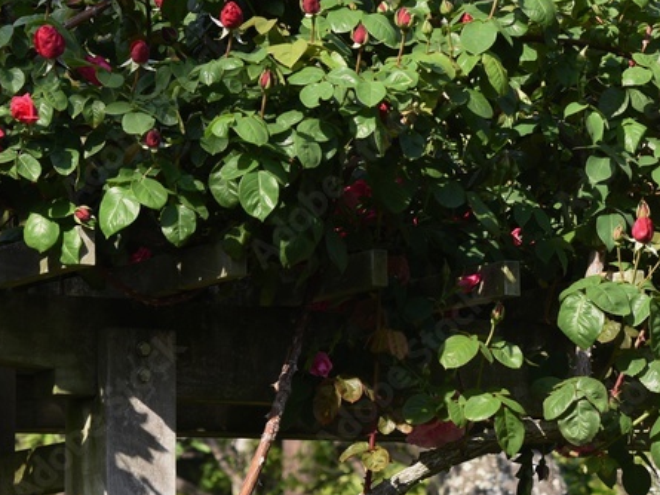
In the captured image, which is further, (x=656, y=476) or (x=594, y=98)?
(x=656, y=476)

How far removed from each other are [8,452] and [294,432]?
3.46ft

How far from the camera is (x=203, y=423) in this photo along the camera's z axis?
7623mm

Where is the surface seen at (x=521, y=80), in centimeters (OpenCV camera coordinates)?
(35, -30, 606)

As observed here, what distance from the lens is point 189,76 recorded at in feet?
17.1

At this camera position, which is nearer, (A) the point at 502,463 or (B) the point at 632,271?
(B) the point at 632,271

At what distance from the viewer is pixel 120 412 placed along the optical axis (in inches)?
217

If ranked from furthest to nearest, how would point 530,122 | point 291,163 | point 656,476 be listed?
point 656,476 → point 530,122 → point 291,163

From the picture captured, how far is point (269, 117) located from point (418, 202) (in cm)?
87

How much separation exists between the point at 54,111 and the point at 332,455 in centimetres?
1467

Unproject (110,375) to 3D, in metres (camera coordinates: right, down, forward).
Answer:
(-0.36, 0.21, 5.50)

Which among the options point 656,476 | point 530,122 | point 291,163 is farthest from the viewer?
point 656,476

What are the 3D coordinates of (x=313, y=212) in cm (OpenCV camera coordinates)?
(-3, -5, 523)

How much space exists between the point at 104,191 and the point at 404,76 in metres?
0.51

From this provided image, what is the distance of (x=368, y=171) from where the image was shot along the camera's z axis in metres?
5.43

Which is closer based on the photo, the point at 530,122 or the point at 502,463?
the point at 530,122

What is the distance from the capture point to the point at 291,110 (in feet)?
17.0

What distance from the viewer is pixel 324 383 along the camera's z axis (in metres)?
5.81

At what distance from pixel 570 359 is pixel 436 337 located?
0.44 metres

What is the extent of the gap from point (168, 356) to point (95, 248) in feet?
1.64

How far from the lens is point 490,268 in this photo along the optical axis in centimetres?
566

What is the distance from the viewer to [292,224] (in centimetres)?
520

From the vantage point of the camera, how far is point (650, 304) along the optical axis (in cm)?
562
